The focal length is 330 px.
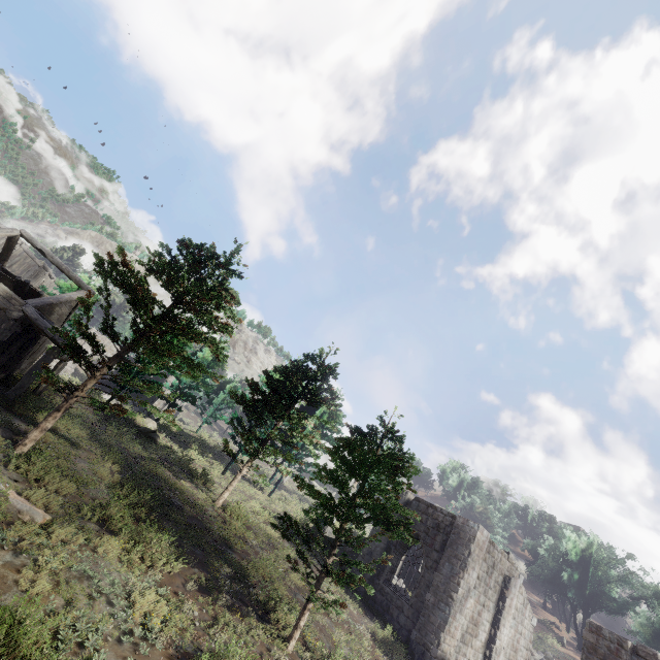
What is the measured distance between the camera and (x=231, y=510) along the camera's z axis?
1817 cm

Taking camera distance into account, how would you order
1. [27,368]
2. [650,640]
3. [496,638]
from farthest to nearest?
[650,640], [27,368], [496,638]

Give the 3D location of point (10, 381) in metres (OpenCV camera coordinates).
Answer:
(-18.10, 2.90, 18.72)

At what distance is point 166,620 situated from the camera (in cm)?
809

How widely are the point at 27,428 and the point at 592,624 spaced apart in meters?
23.5

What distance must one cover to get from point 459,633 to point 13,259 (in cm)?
4165

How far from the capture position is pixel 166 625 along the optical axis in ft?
25.9

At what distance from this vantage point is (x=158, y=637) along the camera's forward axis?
7406 millimetres

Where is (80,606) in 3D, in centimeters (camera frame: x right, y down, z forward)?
(-521, 579, 691)

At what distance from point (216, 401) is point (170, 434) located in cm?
1241

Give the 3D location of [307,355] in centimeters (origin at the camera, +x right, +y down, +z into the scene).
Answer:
(-150, 171, 2239)

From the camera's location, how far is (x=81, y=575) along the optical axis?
7617mm

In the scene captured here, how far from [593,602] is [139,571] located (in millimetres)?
55021

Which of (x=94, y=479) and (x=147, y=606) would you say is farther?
(x=94, y=479)

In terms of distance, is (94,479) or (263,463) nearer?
(94,479)

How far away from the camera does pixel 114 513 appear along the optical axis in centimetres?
1110

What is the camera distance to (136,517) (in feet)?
37.9

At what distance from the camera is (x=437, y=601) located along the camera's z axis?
15992 mm

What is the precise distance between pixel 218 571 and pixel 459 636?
13242 millimetres

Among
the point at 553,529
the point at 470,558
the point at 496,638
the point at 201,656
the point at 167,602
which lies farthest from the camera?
the point at 553,529

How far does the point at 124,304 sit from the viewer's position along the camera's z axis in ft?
225

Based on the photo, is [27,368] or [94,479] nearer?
[94,479]

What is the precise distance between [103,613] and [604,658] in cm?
1669
